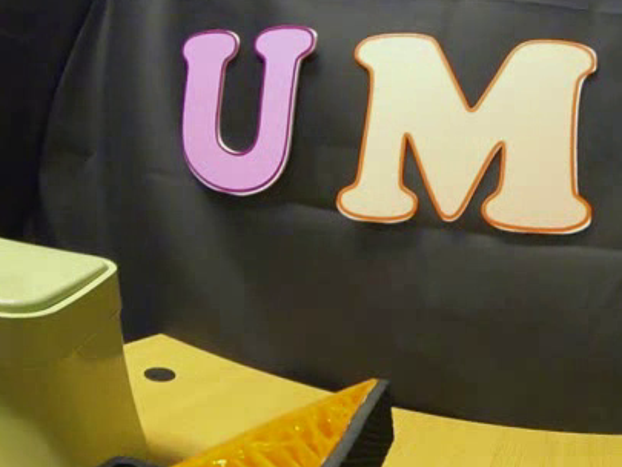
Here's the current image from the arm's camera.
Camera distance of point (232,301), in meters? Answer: approximately 0.85 meters
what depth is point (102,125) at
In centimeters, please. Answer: approximately 97 centimeters
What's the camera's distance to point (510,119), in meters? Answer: approximately 0.59 meters
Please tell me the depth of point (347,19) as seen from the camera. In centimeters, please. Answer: approximately 71 centimeters
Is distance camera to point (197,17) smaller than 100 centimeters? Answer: yes
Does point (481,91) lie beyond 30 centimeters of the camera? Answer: yes
